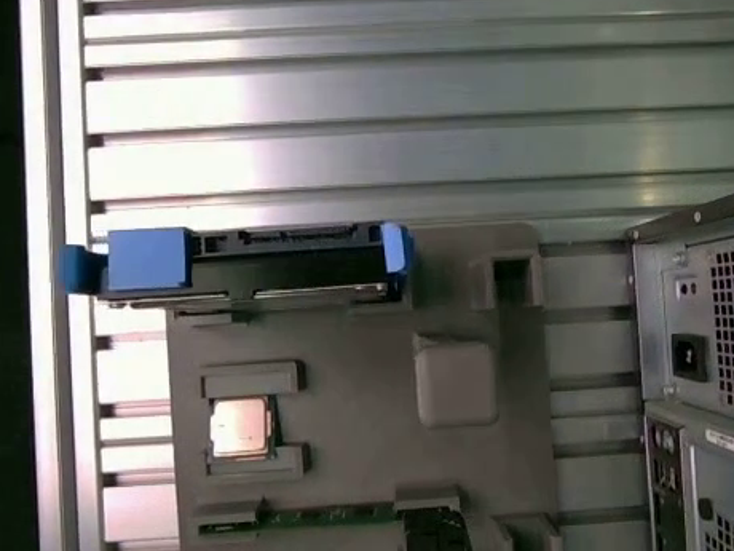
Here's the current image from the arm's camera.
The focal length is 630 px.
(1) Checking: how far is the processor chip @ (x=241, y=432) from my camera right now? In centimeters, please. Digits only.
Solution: 35.3
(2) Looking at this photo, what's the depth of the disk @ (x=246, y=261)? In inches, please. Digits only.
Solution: 8.7
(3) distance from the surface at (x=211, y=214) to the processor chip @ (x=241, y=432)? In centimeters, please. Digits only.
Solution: 12.7
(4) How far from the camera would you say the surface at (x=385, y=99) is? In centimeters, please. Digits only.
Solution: 37.9
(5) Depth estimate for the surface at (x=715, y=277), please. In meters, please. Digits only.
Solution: 0.298
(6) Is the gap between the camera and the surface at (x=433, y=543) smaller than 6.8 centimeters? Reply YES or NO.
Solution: NO
